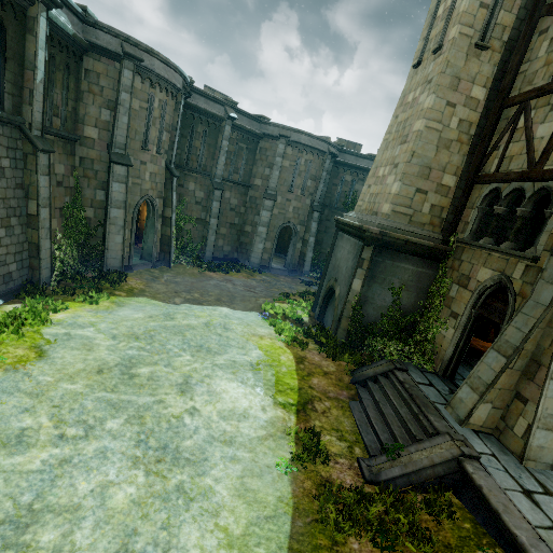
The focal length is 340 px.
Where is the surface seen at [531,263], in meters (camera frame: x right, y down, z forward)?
(6.56, -0.30, 9.01)

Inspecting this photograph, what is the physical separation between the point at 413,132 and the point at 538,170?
174 inches

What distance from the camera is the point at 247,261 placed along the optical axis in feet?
89.1

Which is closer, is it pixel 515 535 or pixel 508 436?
pixel 515 535

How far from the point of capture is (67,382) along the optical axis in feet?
25.1

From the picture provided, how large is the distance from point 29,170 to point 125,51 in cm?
675

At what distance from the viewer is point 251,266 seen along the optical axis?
26437mm

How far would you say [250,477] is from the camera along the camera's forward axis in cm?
673

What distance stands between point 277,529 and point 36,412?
17.0ft

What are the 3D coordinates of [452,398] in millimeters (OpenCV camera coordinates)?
(4694, 3285, 9107)

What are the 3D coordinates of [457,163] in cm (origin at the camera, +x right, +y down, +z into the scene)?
(634, -392, 1249)

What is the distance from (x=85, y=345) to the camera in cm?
926

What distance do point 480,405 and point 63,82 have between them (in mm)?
18000

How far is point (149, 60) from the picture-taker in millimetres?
16258

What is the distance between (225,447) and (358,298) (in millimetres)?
7598

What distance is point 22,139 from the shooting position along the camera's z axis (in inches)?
473

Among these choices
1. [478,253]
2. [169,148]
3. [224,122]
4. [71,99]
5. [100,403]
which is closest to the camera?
[100,403]

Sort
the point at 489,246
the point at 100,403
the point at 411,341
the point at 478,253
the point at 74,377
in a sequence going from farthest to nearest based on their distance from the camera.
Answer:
the point at 411,341 → the point at 478,253 → the point at 489,246 → the point at 74,377 → the point at 100,403

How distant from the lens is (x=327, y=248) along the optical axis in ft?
98.1

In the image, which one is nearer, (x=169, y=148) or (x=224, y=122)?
(x=169, y=148)

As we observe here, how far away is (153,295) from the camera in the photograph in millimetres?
15391

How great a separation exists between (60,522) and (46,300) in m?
8.86

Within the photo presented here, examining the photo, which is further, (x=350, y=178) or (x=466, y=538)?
(x=350, y=178)
